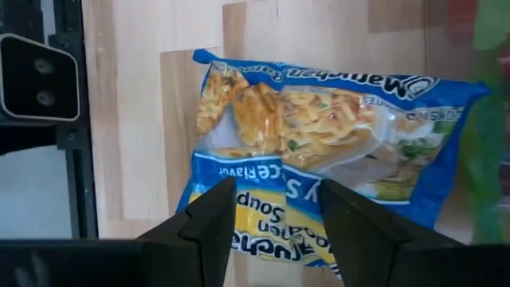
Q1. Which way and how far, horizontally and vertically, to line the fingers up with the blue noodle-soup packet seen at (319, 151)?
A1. right by 1.6 centimetres, up by 1.6 centimetres

